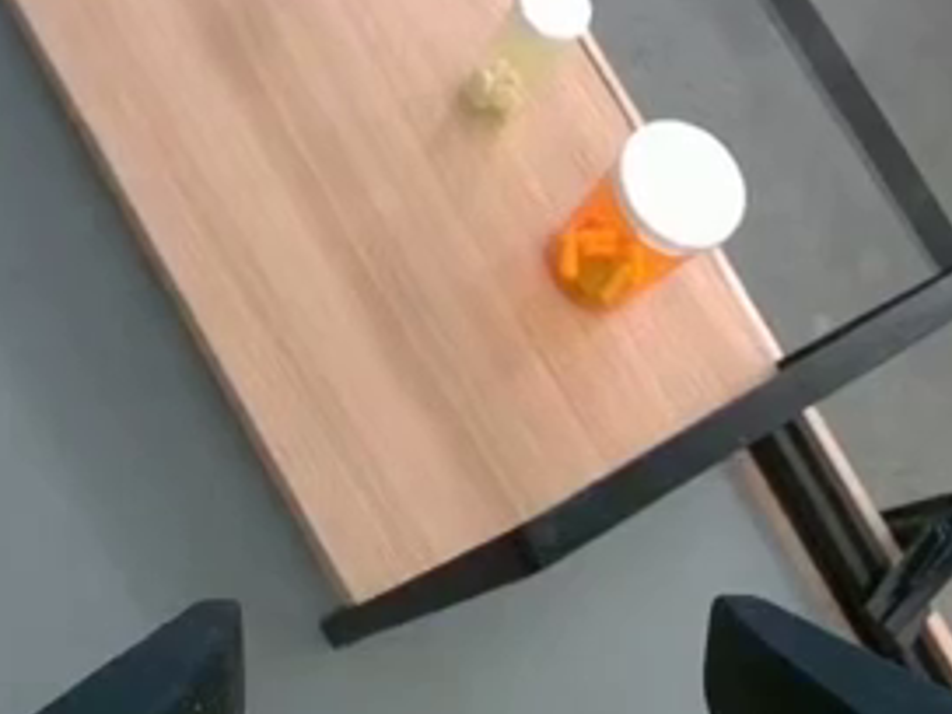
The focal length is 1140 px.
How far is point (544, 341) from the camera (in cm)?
41.2
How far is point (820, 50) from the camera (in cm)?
163.4
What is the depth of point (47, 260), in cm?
41.1
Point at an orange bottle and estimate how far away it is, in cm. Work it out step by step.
Pixel: (663, 208)
Opposite edges: (591, 306), (716, 137)
Apparent size = √((716 - 591)² + (306 - 137)²) = 210 px
Actual size ≈ 7.2 cm
Distance from the camera = focal length × actual size / apparent size = 1140 × 7.2 / 210 = 39.1 cm
